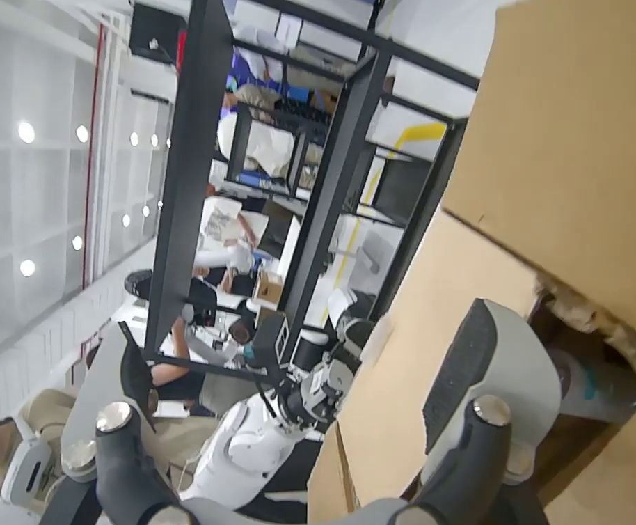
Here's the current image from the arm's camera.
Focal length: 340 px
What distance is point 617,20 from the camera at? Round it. It's about 5 inches away.
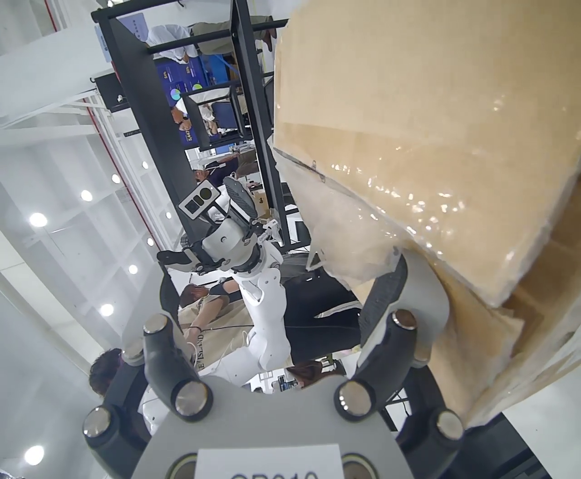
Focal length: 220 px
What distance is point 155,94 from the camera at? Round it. It's about 26 inches away.
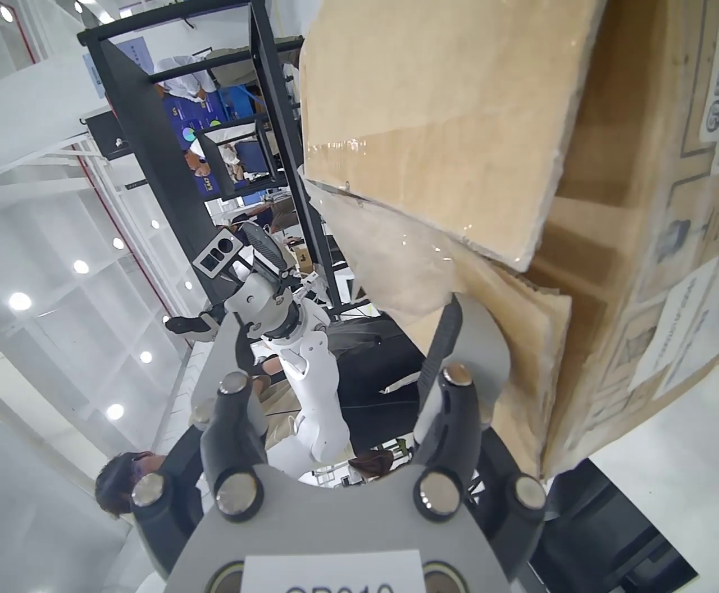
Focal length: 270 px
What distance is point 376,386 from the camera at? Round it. It's about 33 inches away.
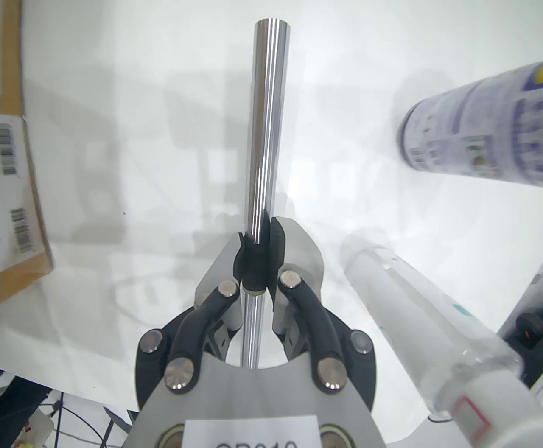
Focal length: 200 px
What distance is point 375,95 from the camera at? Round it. It's about 5 inches away.
